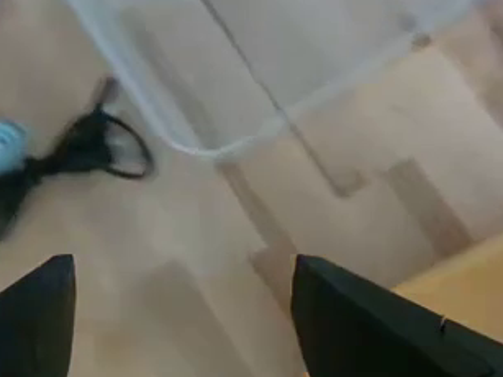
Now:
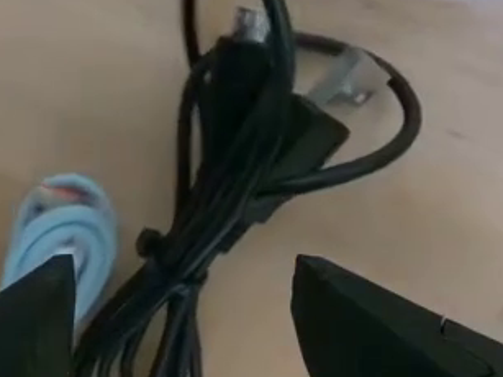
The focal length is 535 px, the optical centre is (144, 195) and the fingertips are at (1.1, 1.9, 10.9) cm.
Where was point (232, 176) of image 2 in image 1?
[75, 151]
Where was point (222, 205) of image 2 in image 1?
[67, 163]
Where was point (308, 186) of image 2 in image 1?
[102, 167]
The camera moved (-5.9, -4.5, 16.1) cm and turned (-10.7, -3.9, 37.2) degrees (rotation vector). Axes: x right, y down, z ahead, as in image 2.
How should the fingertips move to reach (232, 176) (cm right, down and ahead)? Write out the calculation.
Same point in image 1: (75, 151)
Lens distortion: small
Corrected for the turn = (75, 151) rotated by (10.7, 3.9, -37.2) degrees = (64, 96)
Parallax in x = 64 - 232 = -168 px
Pixels from centre = 64 - 144 = -80 px
Depth = (focal length × move right - pixels from centre × move ahead) / parallax = (535 × (-5.9) - (-80) × 16.1) / (-168) = (-3156.5 - (-1288)) / (-168) = -1868.5 / (-168) = 11.1 cm
Right of the camera = (x - centre x) × depth / focal length = (232 - 144) × 11.1 / 535 = 1.8 cm
Down from the camera = (y - centre y) × depth / focal length = (176 - 195) × 11.1 / 535 = -0.4 cm
Offset = (right, down, depth) - fingertips = (1.8, -0.4, 11.1) - (1.1, 1.9, 10.9) = (0.7, -2.3, 0.2) cm
Would closing now pinch that exact spot? no
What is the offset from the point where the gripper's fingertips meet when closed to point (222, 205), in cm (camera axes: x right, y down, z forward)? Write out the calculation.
Same point in image 1: (67, 163)
Lens distortion: small
Corrected for the turn = (67, 163) rotated by (10.7, 3.9, -37.2) degrees = (65, 111)
Parallax in x = 65 - 222 = -157 px
Pixels from centre = 65 - 144 = -79 px
Depth = (focal length × move right - pixels from centre × move ahead) / parallax = (535 × (-5.9) - (-79) × 16.1) / (-157) = (-3156.5 - (-1271.9)) / (-157) = -1884.6 / (-157) = 12.0 cm
Right of the camera = (x - centre x) × depth / focal length = (222 - 144) × 12.0 / 535 = 1.7 cm
Down from the camera = (y - centre y) × depth / focal length = (205 - 195) × 12.0 / 535 = 0.2 cm
Offset = (right, down, depth) - fingertips = (1.7, 0.2, 12.0) - (1.1, 1.9, 10.9) = (0.6, -1.7, 1.1) cm
Would closing now pinch that exact spot? no
